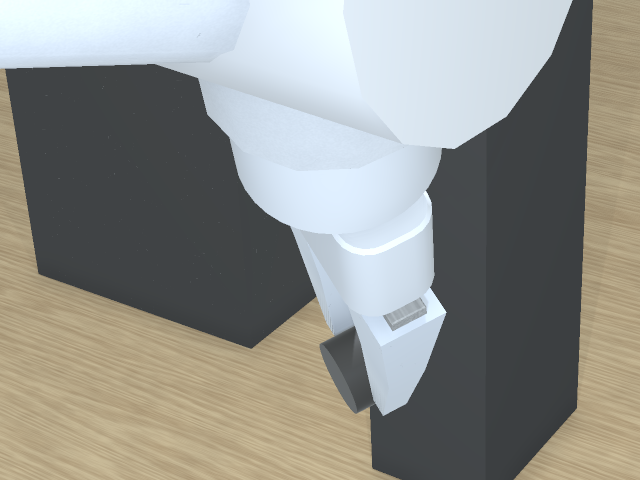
Pixel (485, 175) is it farther from camera than pixel (177, 255)?
Answer:
no
Is pixel (415, 175) farther from the camera than pixel (268, 64), or is it the other way around?
Answer:
pixel (415, 175)
Depth-wise, how much farther is pixel (483, 209) than pixel (111, 36)?
Answer:
149.3 cm
